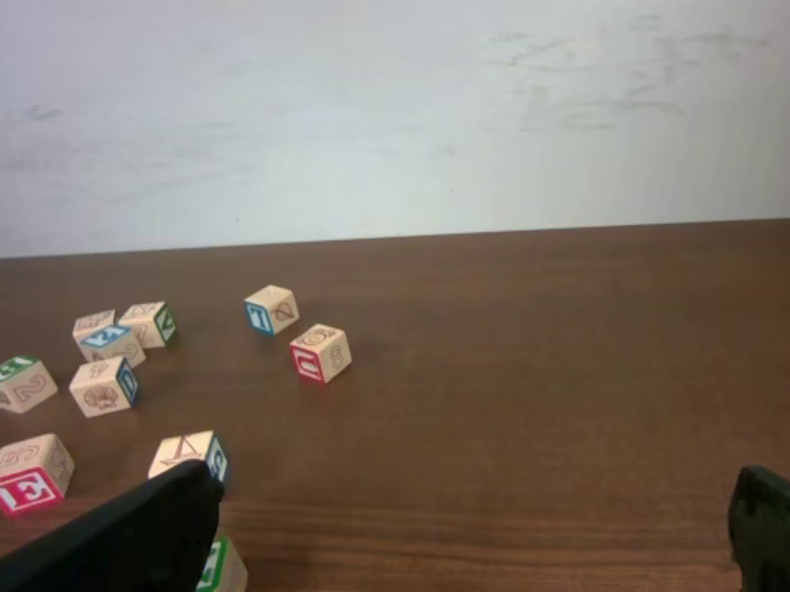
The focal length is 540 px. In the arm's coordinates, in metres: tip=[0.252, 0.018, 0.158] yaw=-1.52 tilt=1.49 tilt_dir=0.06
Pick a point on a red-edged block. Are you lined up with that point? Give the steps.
Red-edged block: at (32, 469)
Spot straight below the gripper: below the image
Gap right in the image ~ -0.272 m
Gap up in the image ~ 0.151 m
Image right, in the arm's axes = (cos(yaw), sin(yaw)) = (cos(-1.52), sin(-1.52)) = (0.051, -0.999)
Image up, in the arm's axes = (-sin(yaw), cos(yaw)) = (0.999, 0.051)
Move = gap right * image right + gap up * image up = -0.272 * (0.051, -0.999) + 0.151 * (0.999, 0.051) = (0.137, 0.279) m
Target = tip + move = (0.252, 0.018) + (0.137, 0.279) = (0.389, 0.297) m
Length of the move = sqrt(0.137**2 + 0.279**2) = 0.311 m
Lined up (within 0.02 m)? 0.311 >= 0.02, so no
